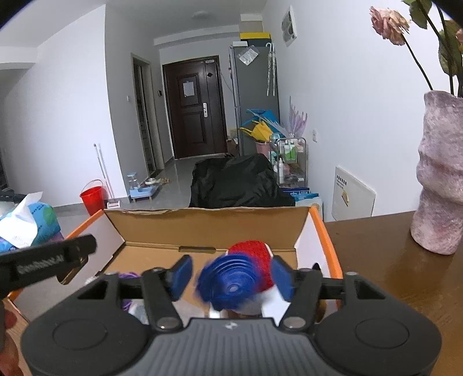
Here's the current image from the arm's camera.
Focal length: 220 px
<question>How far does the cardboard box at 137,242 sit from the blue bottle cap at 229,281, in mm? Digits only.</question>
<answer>257</answer>
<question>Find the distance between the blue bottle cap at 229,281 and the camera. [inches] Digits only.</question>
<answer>5.3</answer>
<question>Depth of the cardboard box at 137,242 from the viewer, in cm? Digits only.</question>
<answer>33.7</answer>
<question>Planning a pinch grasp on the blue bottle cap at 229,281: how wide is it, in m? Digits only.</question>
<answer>0.042</answer>
